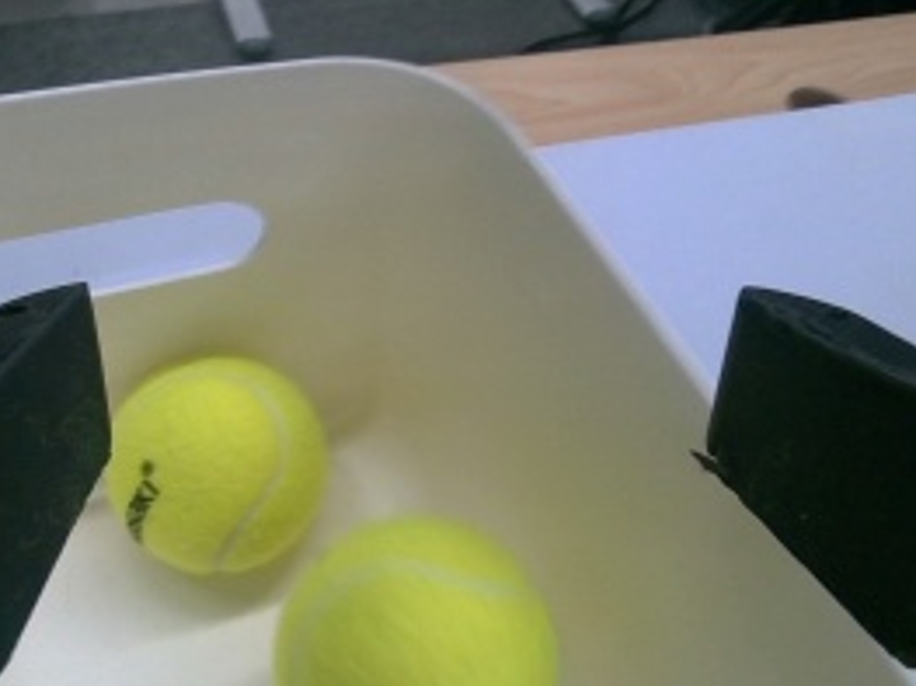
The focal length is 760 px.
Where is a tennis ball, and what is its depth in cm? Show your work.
Location: (217, 471)
Edge pixels: (217, 360), (217, 569)
Apparent size = 569 - 360 = 209 px
Actual size ~ 6.1 cm
Distance from the camera = focal length * actual size / apparent size = 760 * 6.1 / 209 = 22.2 cm
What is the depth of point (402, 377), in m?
0.25
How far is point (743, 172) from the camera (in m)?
0.40
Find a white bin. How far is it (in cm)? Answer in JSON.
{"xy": [426, 294], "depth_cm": 21.7}
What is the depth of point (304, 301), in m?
0.23
